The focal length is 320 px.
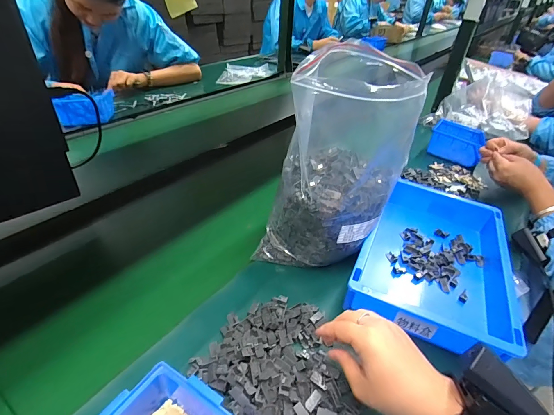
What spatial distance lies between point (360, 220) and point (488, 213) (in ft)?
0.99

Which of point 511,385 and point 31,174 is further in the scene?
point 31,174

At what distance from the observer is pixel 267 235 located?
517mm

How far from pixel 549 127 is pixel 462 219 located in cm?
71.5

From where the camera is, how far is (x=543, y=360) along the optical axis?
647 mm

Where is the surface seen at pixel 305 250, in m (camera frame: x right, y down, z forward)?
(0.044, 0.064, 0.471)

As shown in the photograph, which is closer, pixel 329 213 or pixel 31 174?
pixel 329 213

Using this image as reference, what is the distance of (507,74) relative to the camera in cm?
166.7

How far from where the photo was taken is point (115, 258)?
632 millimetres

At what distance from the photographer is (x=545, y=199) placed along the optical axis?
584 mm

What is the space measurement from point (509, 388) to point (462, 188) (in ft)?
1.93

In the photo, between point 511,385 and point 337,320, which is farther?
point 337,320

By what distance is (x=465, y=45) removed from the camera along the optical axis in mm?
964

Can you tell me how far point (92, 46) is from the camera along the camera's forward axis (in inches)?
45.52

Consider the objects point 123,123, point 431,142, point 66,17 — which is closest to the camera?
point 431,142

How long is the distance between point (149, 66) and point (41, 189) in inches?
33.19

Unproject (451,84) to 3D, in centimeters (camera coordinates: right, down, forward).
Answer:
(61.0, -42.9, 107.6)

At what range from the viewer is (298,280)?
0.49 m

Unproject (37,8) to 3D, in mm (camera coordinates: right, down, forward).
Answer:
(-759, -634, 1069)

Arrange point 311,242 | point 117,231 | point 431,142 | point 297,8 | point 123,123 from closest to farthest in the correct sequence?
1. point 311,242
2. point 117,231
3. point 431,142
4. point 123,123
5. point 297,8

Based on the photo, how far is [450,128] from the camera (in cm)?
91.1

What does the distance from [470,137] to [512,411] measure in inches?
32.63

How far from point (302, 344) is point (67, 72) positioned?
1.26 metres
